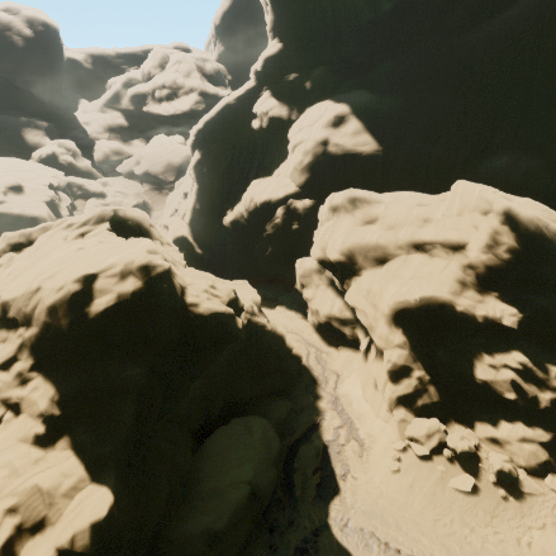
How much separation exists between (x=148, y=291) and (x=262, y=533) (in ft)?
35.0

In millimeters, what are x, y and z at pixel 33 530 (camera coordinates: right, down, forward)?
(-6735, 6917, 11069)

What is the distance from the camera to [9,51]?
75490 mm

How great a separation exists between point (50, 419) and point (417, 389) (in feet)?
52.4

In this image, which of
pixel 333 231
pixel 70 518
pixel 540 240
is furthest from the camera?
pixel 333 231

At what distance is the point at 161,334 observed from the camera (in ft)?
45.5

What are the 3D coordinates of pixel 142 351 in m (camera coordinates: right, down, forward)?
(-4.72, 2.54, 13.97)

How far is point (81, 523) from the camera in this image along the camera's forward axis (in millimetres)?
11044

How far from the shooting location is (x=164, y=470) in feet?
49.3

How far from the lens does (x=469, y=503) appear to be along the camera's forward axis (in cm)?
1698

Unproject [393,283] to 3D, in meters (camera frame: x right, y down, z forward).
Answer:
(6.26, 0.25, 22.42)

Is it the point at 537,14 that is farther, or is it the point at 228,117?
the point at 228,117

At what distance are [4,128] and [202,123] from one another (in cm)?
4599

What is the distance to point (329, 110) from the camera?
3569 centimetres

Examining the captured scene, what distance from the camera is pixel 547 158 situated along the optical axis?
30.3 metres

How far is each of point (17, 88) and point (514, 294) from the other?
90275 millimetres

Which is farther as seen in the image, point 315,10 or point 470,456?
point 315,10

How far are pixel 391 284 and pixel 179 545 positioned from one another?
15.5 metres

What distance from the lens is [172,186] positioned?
7676 centimetres

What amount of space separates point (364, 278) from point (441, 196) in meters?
7.55

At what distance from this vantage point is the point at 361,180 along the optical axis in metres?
34.6

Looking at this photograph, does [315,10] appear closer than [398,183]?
No

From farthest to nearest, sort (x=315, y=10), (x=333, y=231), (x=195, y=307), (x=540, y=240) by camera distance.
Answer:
(x=315, y=10)
(x=333, y=231)
(x=540, y=240)
(x=195, y=307)
